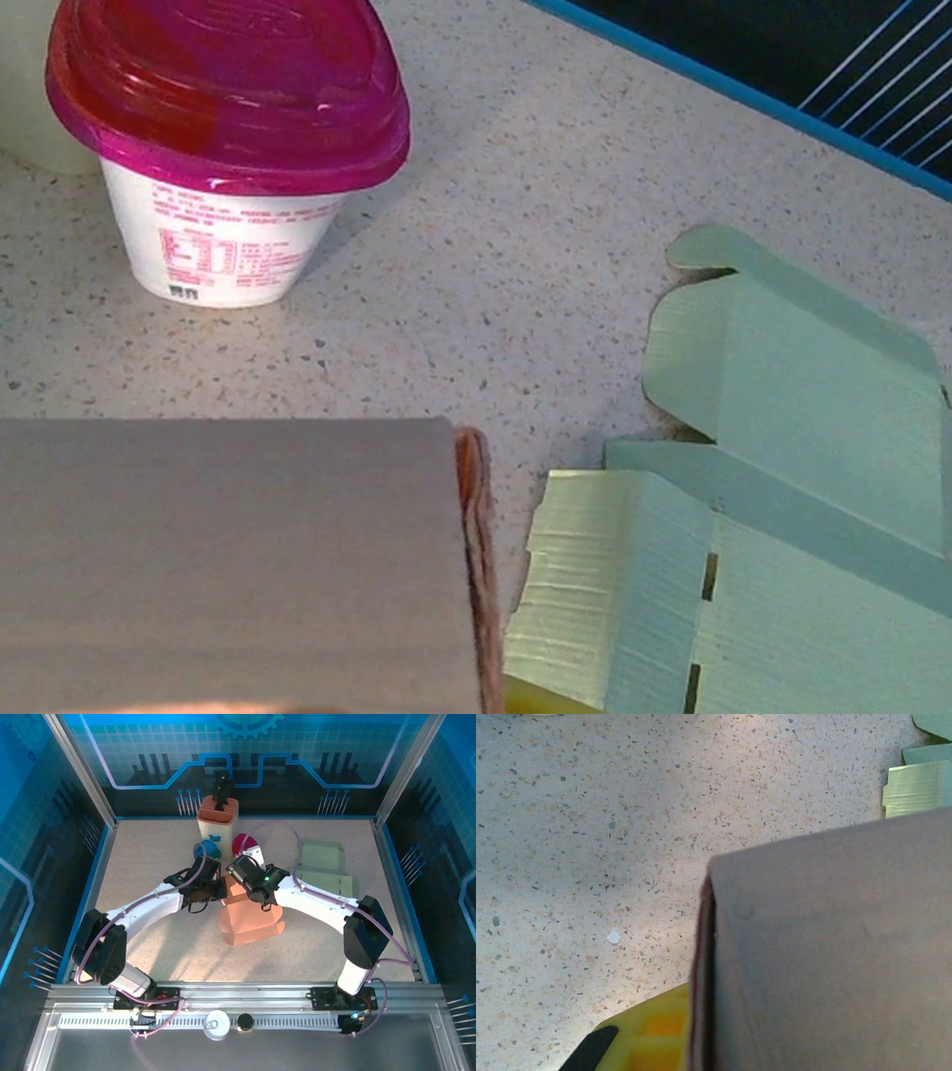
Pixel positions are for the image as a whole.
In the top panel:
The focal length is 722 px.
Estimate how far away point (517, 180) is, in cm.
36.0
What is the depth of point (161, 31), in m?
0.18
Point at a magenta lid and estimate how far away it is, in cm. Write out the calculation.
Location: (228, 134)
Opposite edges: (48, 96), (404, 96)
Apparent size = 404 - 48 = 356 px
Real size ≈ 9.5 cm
Distance from the camera = focal length * real size / apparent size = 722 * 9.5 / 356 = 19.3 cm
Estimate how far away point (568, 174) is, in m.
0.37
